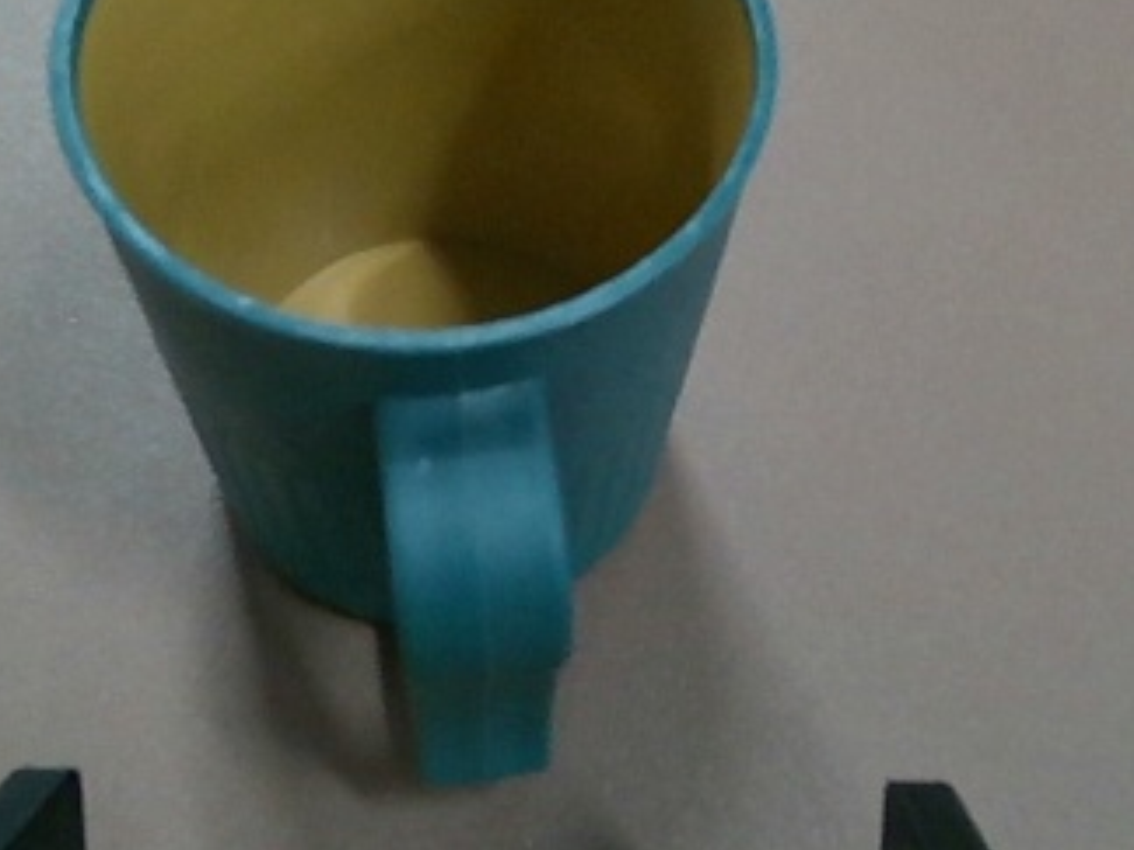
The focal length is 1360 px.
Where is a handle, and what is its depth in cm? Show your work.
Pixel: (470, 480)
Endpoints: (392, 593), (570, 575)
Size in the image = √((570 - 392)² + (593 - 575)²) = 179 px
True size ≈ 1.8 cm
Depth = focal length · true size / size in the image = 1360 · 1.8 / 179 = 13.7 cm
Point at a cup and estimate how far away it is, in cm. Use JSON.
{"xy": [414, 64], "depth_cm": 21.0}
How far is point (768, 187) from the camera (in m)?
0.27
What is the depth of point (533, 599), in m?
0.14
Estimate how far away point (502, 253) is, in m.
0.25
